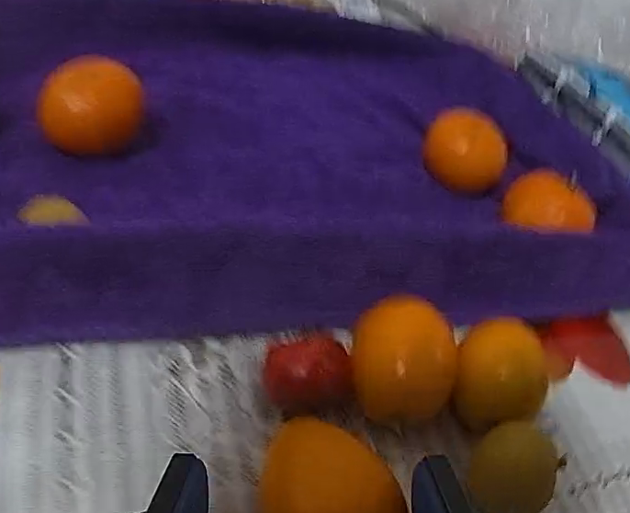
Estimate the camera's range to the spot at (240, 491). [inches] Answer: 5.2
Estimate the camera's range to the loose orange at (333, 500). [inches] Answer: 4.3
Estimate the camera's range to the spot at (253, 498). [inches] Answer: 5.2
